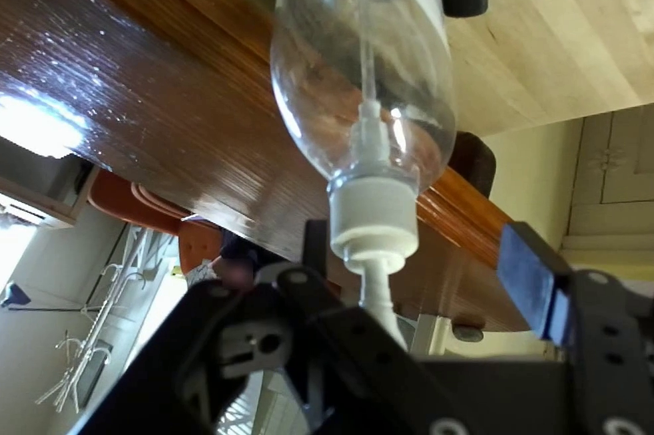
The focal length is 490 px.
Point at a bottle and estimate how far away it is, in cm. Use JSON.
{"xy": [361, 64], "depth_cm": 17.2}
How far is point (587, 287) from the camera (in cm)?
11.8
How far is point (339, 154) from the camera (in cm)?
17.5
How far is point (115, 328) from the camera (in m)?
3.68
